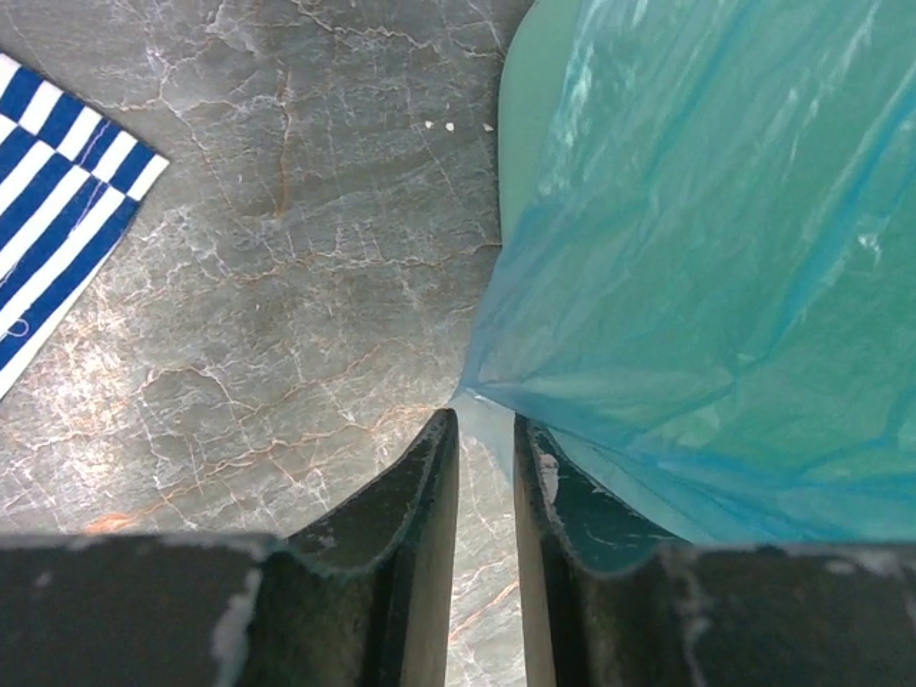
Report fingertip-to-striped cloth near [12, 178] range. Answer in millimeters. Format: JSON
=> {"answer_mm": 136}
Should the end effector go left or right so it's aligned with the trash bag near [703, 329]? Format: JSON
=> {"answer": "right"}
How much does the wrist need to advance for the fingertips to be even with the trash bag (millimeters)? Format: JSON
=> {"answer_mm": 64}
